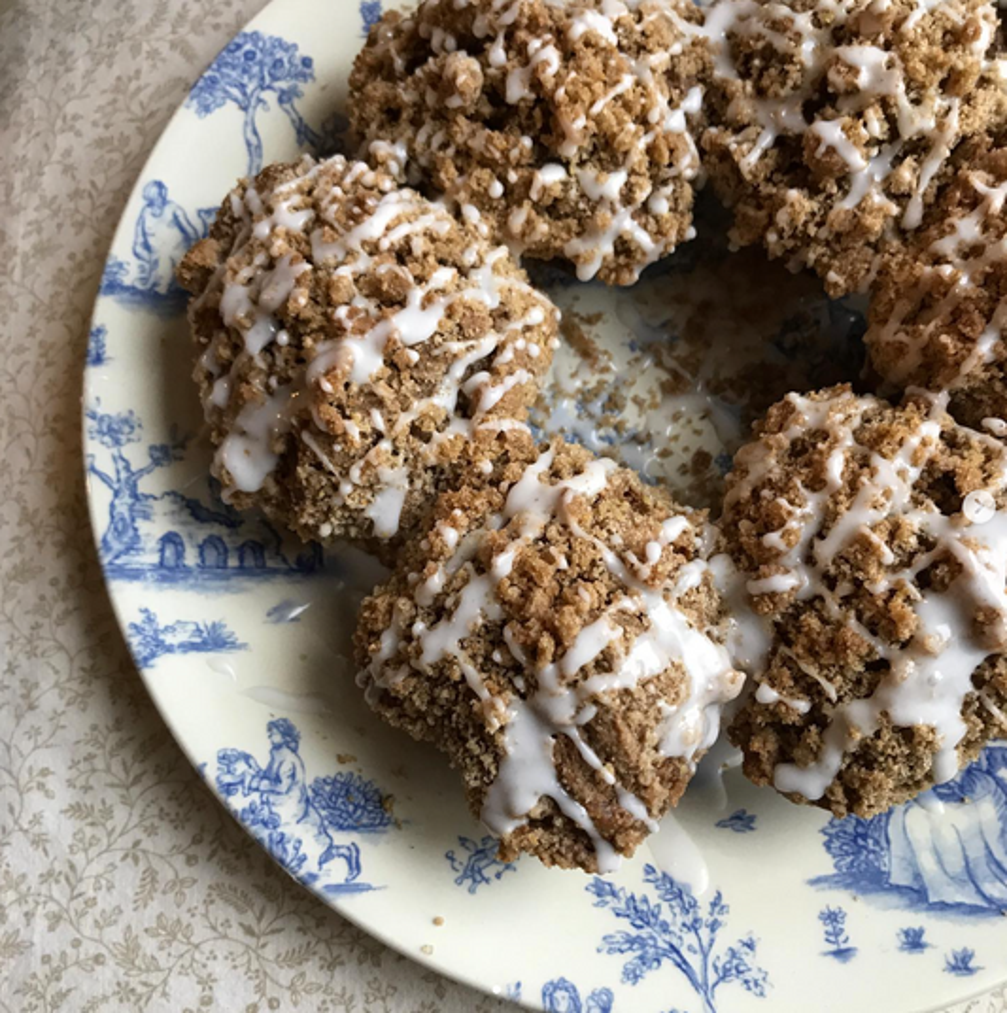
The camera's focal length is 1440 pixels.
The z-distance from the camera to the baked good at x=556, y=649 is 294 mm.
From the lens, the point at x=618, y=826 is about 301 mm away.
The point at x=711, y=36 lies at roughly 331 mm from the camera.
The camera depth at the point at x=567, y=469 is 315 mm.
The point at x=518, y=465 is at a depth of 314 mm.
